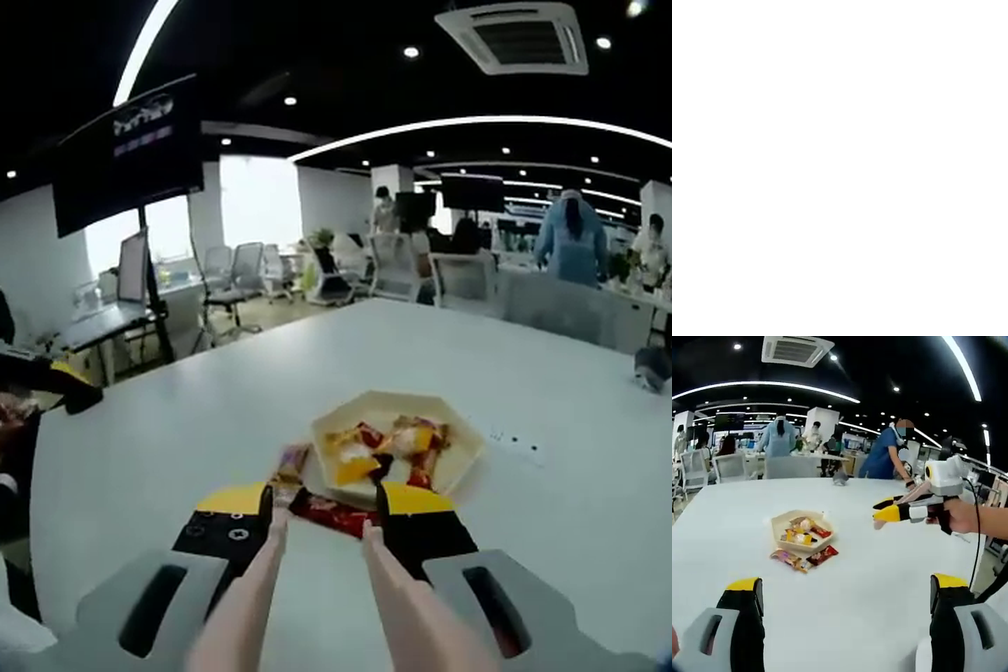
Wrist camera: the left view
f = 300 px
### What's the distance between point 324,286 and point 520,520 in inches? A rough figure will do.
I'd say 93 in.

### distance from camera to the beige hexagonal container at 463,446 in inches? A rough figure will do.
The camera is 13 in from the beige hexagonal container at 463,446.

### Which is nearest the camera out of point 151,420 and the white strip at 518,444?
The white strip at 518,444 is the nearer one.

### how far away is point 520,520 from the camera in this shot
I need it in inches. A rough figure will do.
Roughly 9 in from the viewpoint.

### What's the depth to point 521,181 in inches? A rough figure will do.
It's roughly 193 in from the lens.

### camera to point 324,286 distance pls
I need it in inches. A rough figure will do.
That's 98 in.

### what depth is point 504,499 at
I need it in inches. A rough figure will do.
Depth: 10 in.

